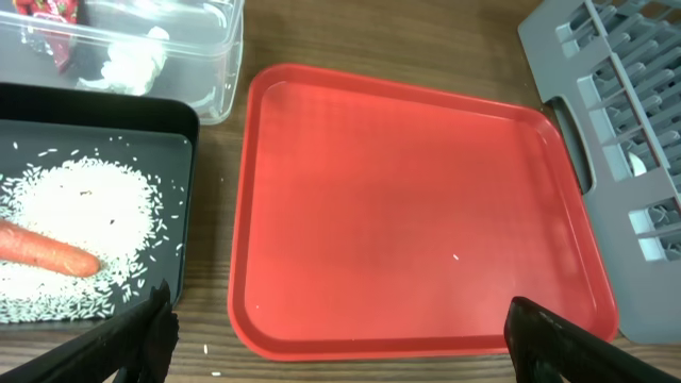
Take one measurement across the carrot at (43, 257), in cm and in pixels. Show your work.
Real size ≈ 2.1 cm
Edges: (40, 267), (51, 239)
Size in pixels = √((51 - 40)² + (267 - 239)²) = 30 px
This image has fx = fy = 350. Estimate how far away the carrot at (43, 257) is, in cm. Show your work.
Distance from the camera = focal length · real size / size in pixels = 350 · 2.1 / 30 = 24.5 cm
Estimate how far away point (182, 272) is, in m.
0.27
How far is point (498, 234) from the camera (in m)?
0.39
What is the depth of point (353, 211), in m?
0.35
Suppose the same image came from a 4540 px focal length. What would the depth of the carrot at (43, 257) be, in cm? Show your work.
Distance from the camera = focal length · real size / size in pixels = 4540 · 2.1 / 30 = 317.8 cm
